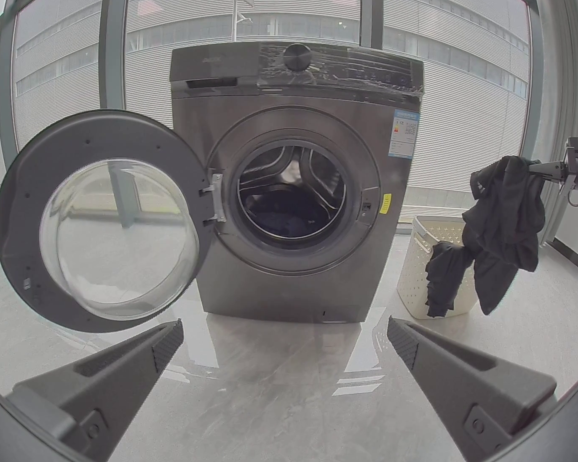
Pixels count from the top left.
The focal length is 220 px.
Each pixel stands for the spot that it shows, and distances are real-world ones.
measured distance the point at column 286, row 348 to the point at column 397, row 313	46 centimetres
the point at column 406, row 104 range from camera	41 centimetres
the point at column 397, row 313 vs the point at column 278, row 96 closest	The point at column 278, row 96
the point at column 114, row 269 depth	34 centimetres
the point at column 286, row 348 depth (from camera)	67 centimetres
